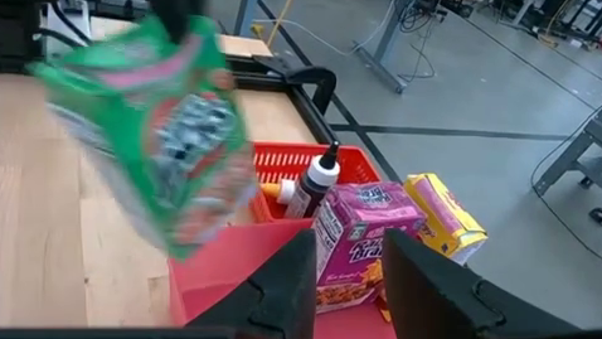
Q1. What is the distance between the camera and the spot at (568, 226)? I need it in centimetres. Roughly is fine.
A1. around 224 centimetres

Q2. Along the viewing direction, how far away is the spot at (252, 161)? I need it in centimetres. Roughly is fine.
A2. around 25 centimetres

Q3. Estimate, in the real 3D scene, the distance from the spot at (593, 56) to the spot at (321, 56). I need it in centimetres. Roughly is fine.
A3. around 442 centimetres

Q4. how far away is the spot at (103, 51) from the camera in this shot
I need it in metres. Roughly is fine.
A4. around 0.18 metres

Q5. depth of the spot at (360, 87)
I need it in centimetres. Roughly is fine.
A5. around 276 centimetres

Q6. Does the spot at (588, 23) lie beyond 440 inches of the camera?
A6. no

